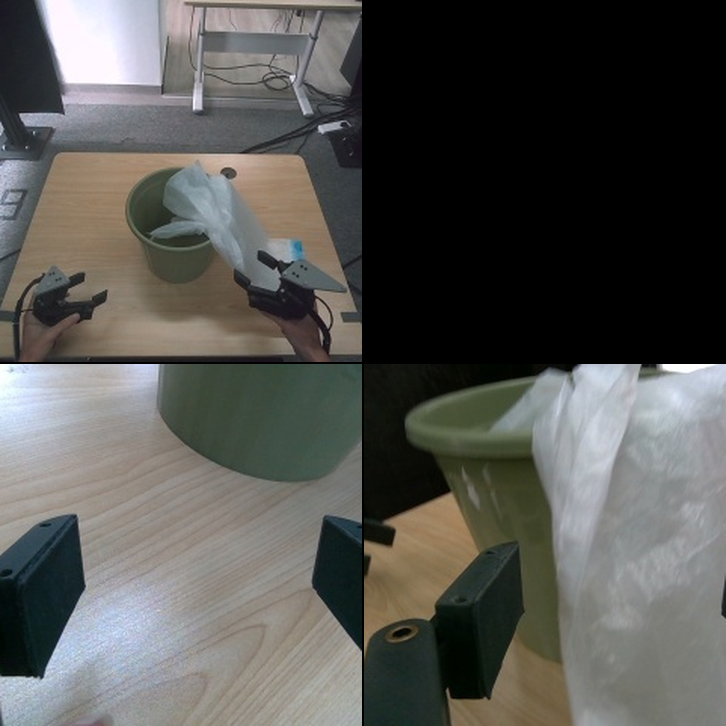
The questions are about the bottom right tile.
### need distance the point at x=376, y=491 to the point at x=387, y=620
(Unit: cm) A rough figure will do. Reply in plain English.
It comes to 100 cm.

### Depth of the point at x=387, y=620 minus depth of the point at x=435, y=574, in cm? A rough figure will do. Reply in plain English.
-6 cm.

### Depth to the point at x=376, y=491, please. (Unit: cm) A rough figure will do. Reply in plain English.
Its depth is about 124 cm.

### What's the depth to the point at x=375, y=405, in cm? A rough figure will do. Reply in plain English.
About 114 cm.

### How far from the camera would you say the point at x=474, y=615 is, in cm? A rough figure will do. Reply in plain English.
About 7 cm from the camera.

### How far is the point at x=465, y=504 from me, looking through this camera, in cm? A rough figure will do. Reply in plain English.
Around 21 cm.

